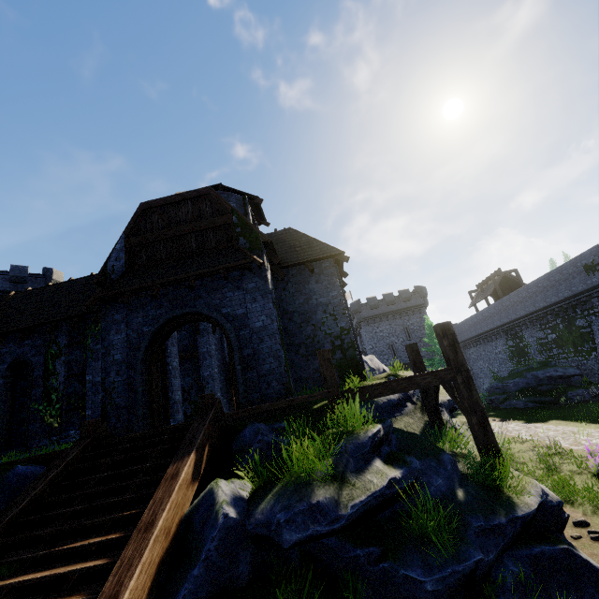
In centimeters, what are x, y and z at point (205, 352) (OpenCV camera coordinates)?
(-591, 332, 1881)

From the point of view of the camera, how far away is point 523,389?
2539 cm

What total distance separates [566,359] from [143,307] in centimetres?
3392

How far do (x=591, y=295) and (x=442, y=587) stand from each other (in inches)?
1119

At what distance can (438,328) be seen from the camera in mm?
7238

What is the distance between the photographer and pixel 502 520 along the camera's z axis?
4844mm

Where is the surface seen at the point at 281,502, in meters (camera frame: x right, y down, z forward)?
(-0.27, 2.97, 4.39)

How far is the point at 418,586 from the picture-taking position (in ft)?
12.9

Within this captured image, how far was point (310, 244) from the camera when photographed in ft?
48.6

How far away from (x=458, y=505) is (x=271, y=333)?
675 centimetres

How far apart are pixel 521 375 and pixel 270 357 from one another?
26272 mm

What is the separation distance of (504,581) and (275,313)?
813 centimetres

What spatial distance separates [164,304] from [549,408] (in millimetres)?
26821

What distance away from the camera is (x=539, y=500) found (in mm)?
5297

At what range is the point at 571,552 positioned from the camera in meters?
4.99

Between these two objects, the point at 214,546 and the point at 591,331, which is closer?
the point at 214,546

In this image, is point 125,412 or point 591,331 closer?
point 125,412

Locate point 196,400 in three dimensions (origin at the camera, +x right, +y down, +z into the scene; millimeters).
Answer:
(-6302, 6131, 18250)

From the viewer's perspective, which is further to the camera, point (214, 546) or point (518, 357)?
point (518, 357)

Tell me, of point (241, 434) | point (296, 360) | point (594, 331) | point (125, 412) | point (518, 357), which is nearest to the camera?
point (241, 434)

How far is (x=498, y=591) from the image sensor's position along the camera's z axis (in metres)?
4.40

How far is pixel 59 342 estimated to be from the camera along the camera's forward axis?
46.2 ft

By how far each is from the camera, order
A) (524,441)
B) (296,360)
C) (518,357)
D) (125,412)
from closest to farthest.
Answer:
(125,412), (296,360), (524,441), (518,357)
